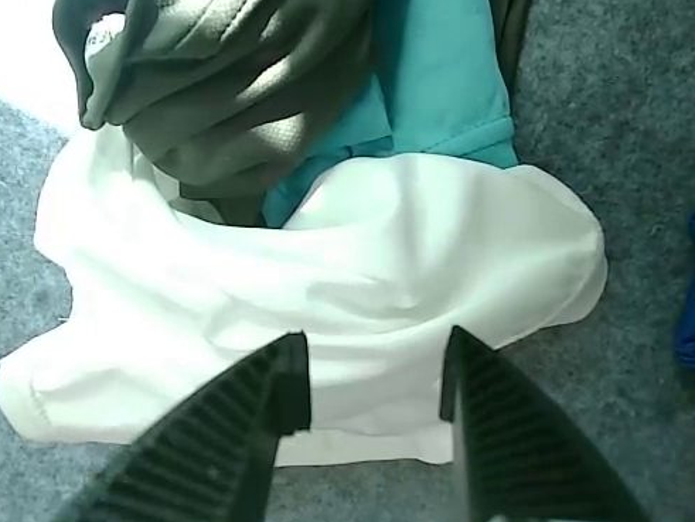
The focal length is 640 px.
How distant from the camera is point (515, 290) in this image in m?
0.21

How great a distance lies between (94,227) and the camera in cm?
20.6

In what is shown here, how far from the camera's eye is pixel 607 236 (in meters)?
0.26

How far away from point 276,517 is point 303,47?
0.657ft

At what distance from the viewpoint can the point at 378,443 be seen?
0.872 ft

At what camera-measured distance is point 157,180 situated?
0.767ft

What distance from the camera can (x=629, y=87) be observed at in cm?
25.0

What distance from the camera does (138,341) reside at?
0.20 metres

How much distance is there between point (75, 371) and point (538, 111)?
0.642ft

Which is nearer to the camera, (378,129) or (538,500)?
(538,500)

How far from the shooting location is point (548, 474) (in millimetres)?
91

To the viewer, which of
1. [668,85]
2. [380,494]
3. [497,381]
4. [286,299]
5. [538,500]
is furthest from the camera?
[380,494]

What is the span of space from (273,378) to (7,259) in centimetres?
21.8

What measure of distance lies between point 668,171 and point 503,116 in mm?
75

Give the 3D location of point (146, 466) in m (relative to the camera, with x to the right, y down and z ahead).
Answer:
(-0.029, 0.029, 0.093)

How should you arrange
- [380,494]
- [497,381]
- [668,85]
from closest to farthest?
[497,381] < [668,85] < [380,494]

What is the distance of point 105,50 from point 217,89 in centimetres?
3.1

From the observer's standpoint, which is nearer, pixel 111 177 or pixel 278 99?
pixel 278 99

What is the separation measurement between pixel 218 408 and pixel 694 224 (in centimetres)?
21.7

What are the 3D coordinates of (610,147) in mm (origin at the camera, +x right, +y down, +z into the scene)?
(104, -45, 254)

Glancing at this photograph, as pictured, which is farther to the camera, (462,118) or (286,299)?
(462,118)

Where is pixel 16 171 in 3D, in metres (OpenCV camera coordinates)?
(-0.146, -0.039, 0.280)

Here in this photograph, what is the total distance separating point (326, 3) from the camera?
0.18 m
